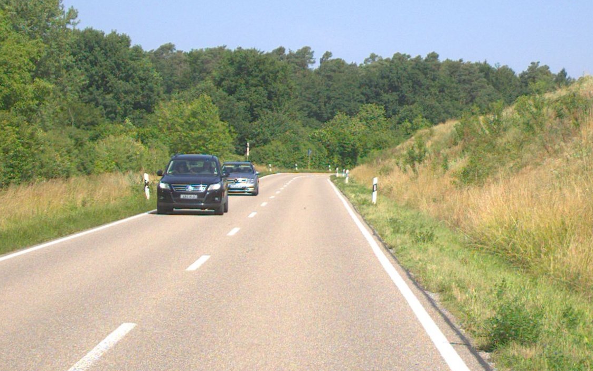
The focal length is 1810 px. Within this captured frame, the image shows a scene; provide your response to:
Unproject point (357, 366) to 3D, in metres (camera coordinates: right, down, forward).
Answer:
(0.45, 1.31, 13.21)

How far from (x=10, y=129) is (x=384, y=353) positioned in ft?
205

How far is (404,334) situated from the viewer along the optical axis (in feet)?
51.1

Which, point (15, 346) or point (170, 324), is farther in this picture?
point (170, 324)

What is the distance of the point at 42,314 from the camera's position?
16955mm

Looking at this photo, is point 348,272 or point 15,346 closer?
point 15,346

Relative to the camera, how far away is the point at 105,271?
76.2 ft

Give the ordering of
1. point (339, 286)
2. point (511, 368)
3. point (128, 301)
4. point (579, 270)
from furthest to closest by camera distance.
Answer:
1. point (579, 270)
2. point (339, 286)
3. point (128, 301)
4. point (511, 368)

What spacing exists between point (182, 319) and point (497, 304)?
3.26 m

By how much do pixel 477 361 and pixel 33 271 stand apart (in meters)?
10.4

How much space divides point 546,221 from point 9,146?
51667mm

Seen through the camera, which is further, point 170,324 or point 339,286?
point 339,286

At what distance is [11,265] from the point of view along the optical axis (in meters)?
24.2

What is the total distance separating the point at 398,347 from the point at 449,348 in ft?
1.33

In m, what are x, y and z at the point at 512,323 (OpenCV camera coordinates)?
(1.74, 1.11, 14.54)

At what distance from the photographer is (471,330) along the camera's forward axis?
52.0 feet

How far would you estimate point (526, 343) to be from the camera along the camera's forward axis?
14245mm

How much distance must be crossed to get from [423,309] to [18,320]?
4.10 meters

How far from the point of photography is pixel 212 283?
2148 centimetres

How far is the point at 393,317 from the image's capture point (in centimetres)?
1712

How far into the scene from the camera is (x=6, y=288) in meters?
19.8

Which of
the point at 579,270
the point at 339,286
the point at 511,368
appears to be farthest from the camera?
the point at 579,270

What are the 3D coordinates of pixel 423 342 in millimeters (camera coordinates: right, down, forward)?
(1042, 1283, 14840)
